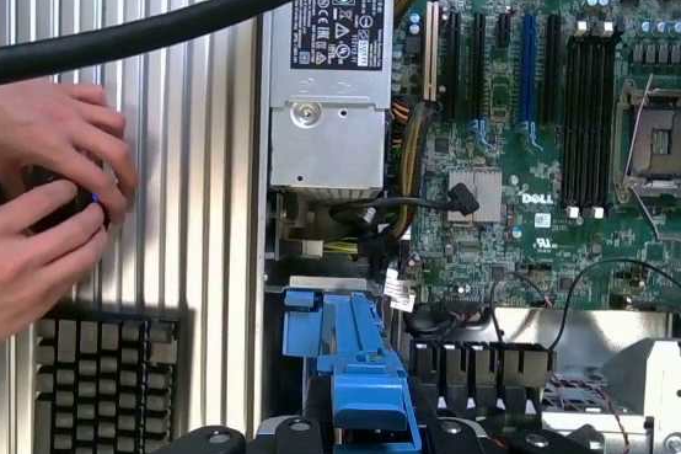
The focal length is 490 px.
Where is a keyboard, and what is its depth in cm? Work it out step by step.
Position in the image: (108, 366)
Opposite edges: (34, 411), (172, 414)
Size in pixels = √((172 - 34)² + (414 - 411)²) = 138 px
Actual size ≈ 12.3 cm
Depth = focal length × actual size / size in pixels = 490 × 12.3 / 138 = 43.7 cm
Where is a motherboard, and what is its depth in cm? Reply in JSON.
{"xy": [569, 76], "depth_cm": 40.1}
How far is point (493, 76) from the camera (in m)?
0.408
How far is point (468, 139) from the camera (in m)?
0.411
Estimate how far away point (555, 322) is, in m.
0.424
